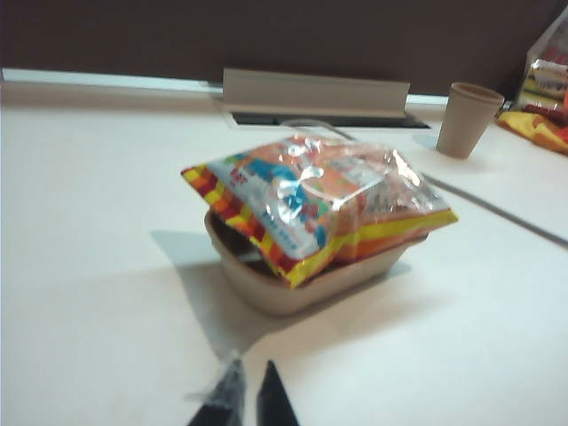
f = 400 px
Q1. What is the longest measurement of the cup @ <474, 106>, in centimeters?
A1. 11.4 cm

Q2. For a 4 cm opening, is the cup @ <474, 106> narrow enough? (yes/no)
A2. no

